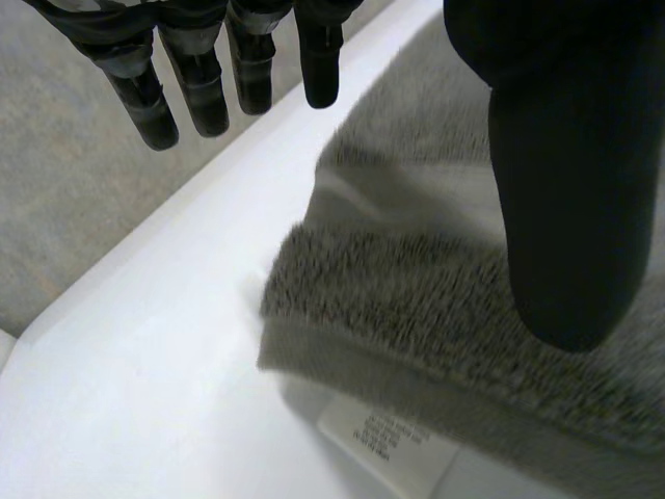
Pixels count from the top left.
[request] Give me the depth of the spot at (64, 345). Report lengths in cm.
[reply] 40.5 cm
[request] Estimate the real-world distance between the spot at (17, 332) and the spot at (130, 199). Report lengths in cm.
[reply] 26.6 cm
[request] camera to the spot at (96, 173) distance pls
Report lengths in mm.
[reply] 615 mm
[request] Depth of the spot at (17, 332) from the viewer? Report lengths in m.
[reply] 0.623 m
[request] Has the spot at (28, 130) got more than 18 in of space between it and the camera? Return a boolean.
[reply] true
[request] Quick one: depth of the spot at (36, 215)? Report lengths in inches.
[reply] 23.5 in
